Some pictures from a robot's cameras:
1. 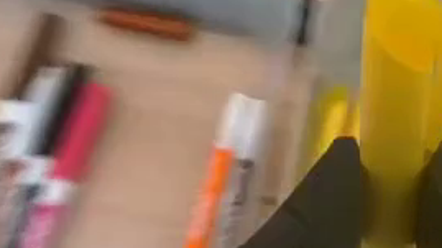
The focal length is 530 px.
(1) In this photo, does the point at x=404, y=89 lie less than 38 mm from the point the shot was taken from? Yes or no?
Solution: No.
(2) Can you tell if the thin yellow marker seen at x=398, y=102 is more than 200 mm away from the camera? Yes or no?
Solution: No.
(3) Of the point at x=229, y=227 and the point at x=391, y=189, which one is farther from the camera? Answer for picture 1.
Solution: The point at x=229, y=227.
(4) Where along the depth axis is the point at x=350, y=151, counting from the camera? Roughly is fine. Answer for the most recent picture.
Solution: About 94 mm.
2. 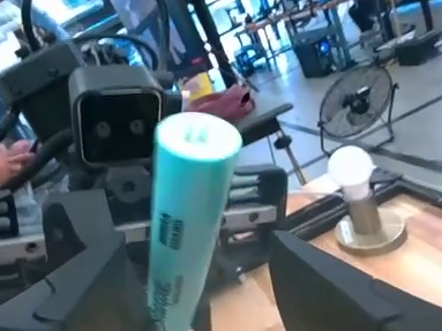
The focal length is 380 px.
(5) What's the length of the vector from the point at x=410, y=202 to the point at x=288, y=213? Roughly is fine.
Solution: About 201 mm.
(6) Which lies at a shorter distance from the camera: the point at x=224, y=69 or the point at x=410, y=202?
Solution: The point at x=410, y=202.
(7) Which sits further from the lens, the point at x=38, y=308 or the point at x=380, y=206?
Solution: The point at x=380, y=206.
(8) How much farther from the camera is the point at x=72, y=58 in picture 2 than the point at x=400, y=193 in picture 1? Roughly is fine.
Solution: 138 mm.
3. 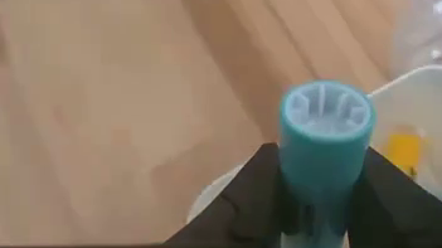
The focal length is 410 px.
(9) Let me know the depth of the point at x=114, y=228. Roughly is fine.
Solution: About 237 mm.
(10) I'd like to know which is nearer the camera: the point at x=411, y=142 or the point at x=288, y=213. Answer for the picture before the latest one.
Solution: The point at x=288, y=213.
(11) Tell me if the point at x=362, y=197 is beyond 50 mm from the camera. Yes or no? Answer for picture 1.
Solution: Yes.
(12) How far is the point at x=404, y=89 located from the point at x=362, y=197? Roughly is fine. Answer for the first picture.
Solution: About 20 mm.
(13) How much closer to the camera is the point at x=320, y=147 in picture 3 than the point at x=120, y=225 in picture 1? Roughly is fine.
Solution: 192 mm.
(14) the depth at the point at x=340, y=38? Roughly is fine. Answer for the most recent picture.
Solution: About 251 mm.
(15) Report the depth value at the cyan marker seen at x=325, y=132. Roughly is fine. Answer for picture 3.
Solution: About 74 mm.
